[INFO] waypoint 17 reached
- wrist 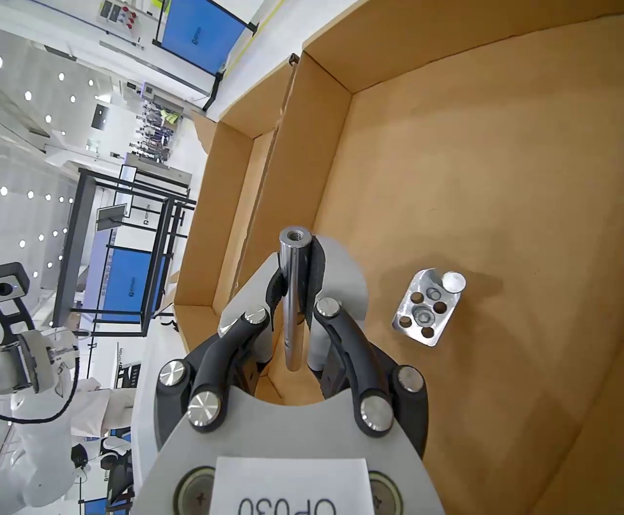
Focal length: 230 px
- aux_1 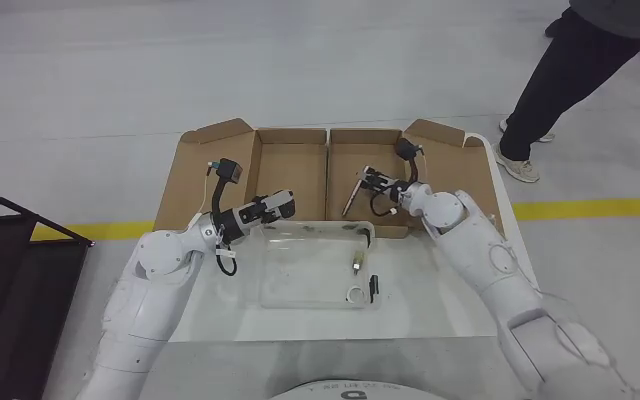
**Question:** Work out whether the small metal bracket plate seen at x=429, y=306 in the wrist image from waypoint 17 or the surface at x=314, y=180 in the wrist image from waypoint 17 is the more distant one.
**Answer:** the surface at x=314, y=180 in the wrist image from waypoint 17

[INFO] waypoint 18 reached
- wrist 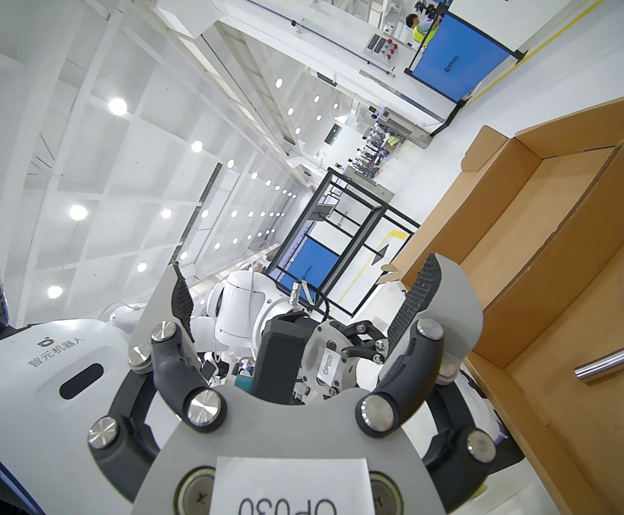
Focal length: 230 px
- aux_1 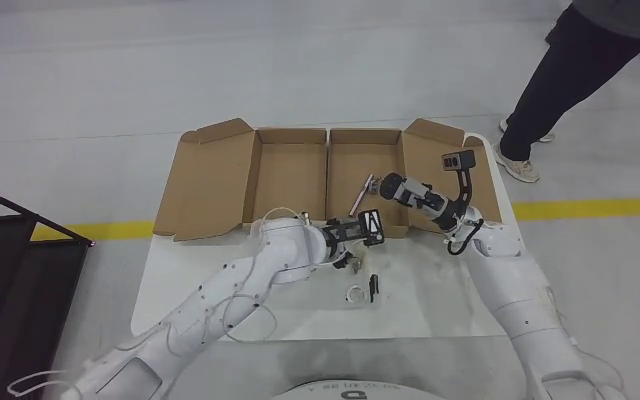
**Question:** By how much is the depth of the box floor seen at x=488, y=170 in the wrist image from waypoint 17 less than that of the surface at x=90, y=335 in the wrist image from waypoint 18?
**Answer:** 24.8 cm

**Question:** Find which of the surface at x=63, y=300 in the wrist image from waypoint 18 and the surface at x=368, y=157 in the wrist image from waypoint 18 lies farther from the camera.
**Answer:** the surface at x=368, y=157 in the wrist image from waypoint 18

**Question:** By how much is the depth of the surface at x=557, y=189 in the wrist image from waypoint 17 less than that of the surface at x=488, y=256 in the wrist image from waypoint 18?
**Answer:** 27.5 cm

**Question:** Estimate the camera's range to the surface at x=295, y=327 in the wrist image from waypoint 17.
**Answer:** 12.7 cm

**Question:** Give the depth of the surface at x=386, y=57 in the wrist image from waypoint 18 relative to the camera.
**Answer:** 260.2 cm

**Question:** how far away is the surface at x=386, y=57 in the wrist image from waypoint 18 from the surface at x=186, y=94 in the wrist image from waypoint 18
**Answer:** 262.7 cm

